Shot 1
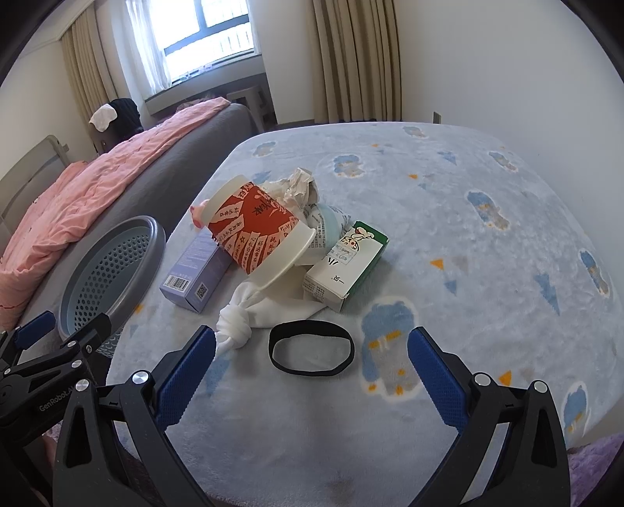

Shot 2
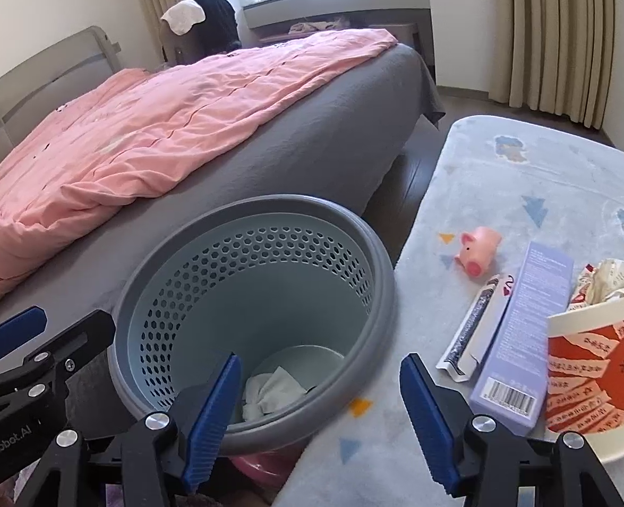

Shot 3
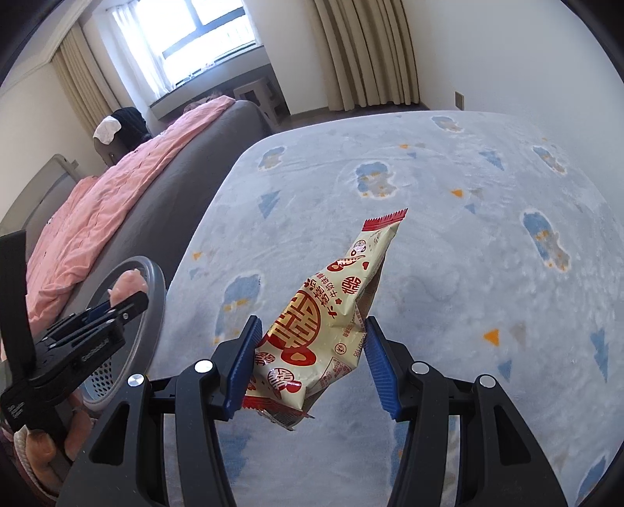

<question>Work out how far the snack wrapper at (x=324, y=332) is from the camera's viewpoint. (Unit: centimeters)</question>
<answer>approx. 11 cm</answer>
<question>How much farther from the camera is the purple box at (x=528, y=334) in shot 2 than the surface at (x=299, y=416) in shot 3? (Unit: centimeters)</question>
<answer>7 cm</answer>
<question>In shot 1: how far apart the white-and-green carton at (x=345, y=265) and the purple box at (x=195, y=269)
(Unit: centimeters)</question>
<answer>approx. 14 cm</answer>
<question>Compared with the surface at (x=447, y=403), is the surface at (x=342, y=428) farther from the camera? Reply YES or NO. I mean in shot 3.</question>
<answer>YES</answer>
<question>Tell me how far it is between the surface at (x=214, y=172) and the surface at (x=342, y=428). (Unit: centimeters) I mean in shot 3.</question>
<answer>approx. 75 cm</answer>
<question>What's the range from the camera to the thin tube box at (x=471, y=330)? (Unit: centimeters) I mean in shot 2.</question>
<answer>approx. 20 cm</answer>
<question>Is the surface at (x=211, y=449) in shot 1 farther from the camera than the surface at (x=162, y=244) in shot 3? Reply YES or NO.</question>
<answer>NO</answer>
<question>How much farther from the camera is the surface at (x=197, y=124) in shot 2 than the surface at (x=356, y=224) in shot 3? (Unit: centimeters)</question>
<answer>25 cm</answer>
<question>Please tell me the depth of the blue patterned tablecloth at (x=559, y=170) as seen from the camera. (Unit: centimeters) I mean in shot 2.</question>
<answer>approx. 33 cm</answer>
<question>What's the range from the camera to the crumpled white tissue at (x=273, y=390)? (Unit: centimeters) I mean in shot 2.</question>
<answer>approx. 44 cm</answer>
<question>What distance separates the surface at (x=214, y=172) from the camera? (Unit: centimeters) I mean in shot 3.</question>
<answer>approx. 68 cm</answer>
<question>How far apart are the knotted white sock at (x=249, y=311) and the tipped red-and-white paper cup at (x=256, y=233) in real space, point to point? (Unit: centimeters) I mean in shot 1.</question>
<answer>approx. 7 cm</answer>
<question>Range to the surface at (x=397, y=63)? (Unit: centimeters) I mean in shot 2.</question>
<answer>approx. 81 cm</answer>
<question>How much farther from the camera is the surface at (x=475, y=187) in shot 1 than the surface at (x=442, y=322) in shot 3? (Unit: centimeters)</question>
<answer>13 cm</answer>
